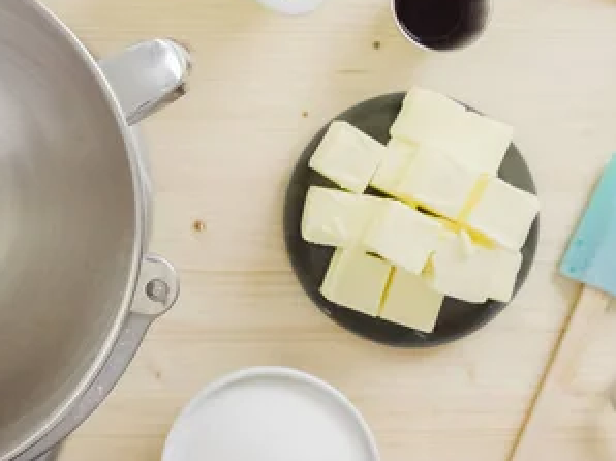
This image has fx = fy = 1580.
Please give distance of the round black slate plate seen at [323, 255] from the cube of butter seen at [474, 273].
A: 0.086 m B: 0.159 m

A: 0.086 m

Tell me the distance from the viewpoint to the cube of butter seen at [474, 273].
A: 0.495 m B: 0.888 m

B: 0.888 m

what depth is pixel [230, 234] at
A: 0.910 m B: 3.009 m C: 1.654 m D: 0.500 m

A: 0.910 m

Along the viewing direction, how far away is the round black slate plate?
A: 0.903 m B: 0.502 m

A: 0.903 m

